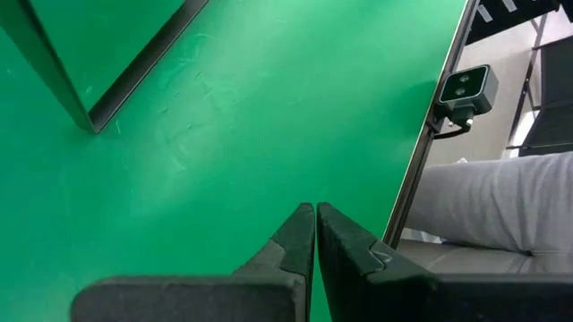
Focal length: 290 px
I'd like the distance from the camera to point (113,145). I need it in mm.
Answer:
166 millimeters.
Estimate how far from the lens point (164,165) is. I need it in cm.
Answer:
17.9 centimeters.
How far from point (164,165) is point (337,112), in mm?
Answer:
147 millimeters.
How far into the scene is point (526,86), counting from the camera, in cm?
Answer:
227.9 centimeters.
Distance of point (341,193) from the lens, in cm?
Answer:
24.8 centimeters.
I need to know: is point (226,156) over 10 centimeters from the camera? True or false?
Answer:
True.
